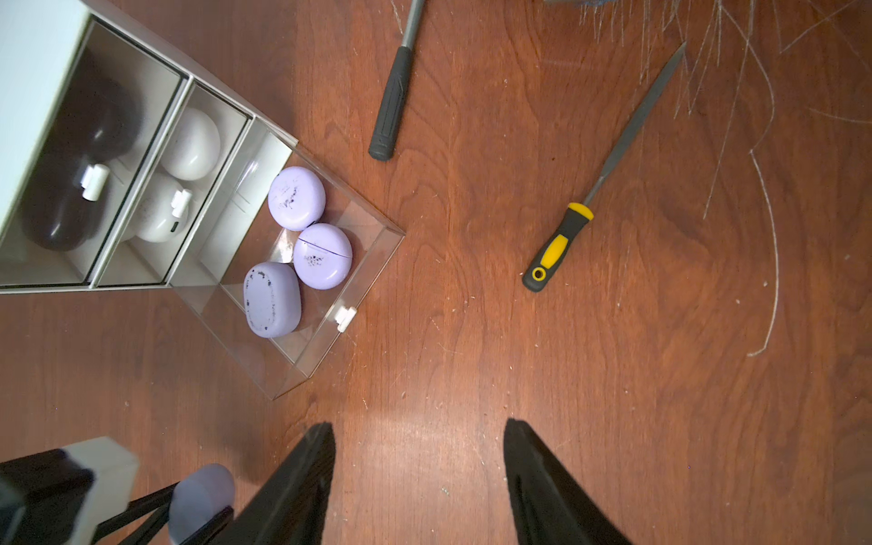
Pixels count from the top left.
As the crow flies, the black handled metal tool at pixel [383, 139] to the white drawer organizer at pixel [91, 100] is seventeen centimetres.
